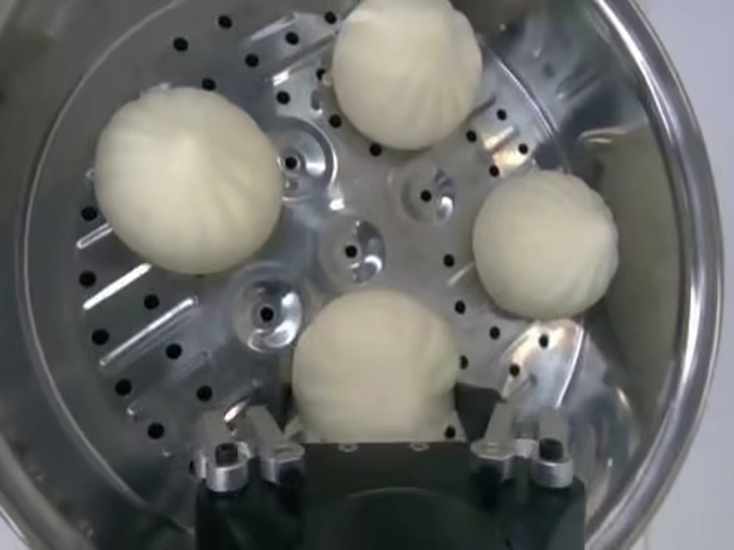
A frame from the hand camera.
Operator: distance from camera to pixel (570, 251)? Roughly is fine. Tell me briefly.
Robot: Somewhere near 23 centimetres.
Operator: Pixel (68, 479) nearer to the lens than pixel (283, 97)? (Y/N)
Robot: Y
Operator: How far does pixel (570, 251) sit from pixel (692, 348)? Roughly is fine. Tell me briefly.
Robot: My estimate is 6 centimetres.
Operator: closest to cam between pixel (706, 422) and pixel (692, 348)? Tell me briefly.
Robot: It looks like pixel (692, 348) is nearer.
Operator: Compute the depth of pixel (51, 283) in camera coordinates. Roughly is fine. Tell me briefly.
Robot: It's 20 centimetres away.
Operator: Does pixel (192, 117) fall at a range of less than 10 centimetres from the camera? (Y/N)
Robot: N
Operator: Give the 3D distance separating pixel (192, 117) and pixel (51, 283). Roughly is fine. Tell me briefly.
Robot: Just about 9 centimetres.
